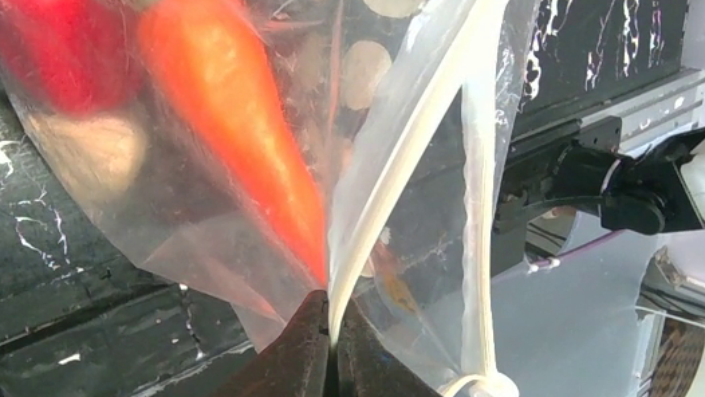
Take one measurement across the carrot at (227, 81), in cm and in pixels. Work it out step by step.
Physical span ≈ 3.8 cm
Edge pixels: (173, 107), (269, 61)
Span in pixels = √((269 - 173)² + (107 - 61)²) = 106 px
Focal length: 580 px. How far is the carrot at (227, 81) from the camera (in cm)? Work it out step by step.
Depth = focal length · physical span / span in pixels = 580 · 3.8 / 106 = 20.8 cm
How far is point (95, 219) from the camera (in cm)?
31.0
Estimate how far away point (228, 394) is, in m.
0.084
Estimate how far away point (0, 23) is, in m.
0.220
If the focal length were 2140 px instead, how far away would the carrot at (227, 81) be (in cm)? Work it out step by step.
Depth = focal length · physical span / span in pixels = 2140 · 3.8 / 106 = 76.7 cm
